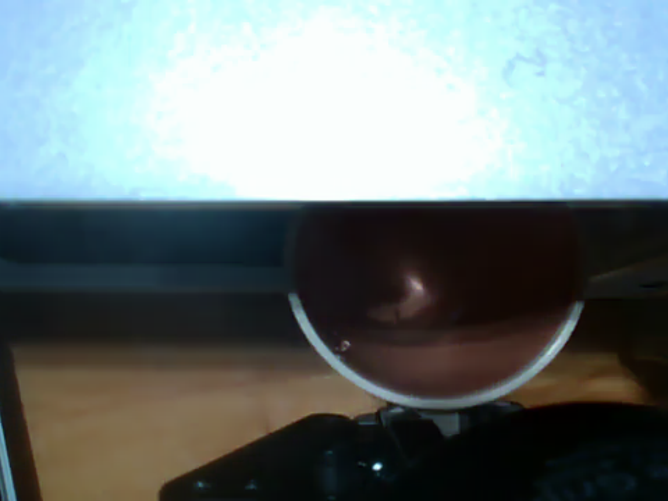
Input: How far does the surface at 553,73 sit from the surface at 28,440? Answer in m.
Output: 0.361 m
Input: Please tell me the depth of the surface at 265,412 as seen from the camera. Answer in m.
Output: 0.351 m
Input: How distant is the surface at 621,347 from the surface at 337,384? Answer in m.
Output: 0.155 m
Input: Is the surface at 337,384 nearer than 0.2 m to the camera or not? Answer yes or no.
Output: no
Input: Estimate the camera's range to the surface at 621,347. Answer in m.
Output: 0.346 m
